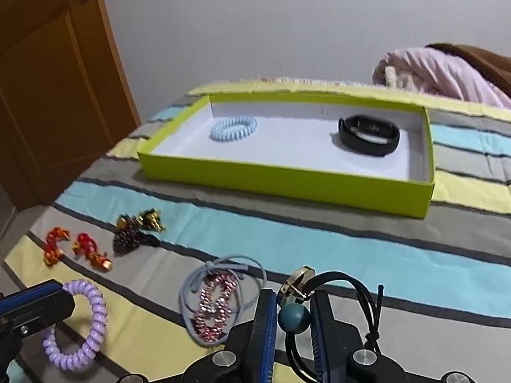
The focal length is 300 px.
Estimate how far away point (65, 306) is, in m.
0.135
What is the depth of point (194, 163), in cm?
25.6
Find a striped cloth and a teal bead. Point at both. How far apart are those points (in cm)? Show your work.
Striped cloth: pixel (496, 287), depth ≈ 16.8 cm
Teal bead: pixel (293, 318), depth ≈ 11.0 cm
Gap in the image plane ≈ 13.9 cm
Depth gap = 16.8 − 11.0 = 5.8 cm
Distance = √(gap in the image plane² + depth gap²) = √(13.9² + 5.8²) = 15.1 cm
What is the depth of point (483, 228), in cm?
20.4
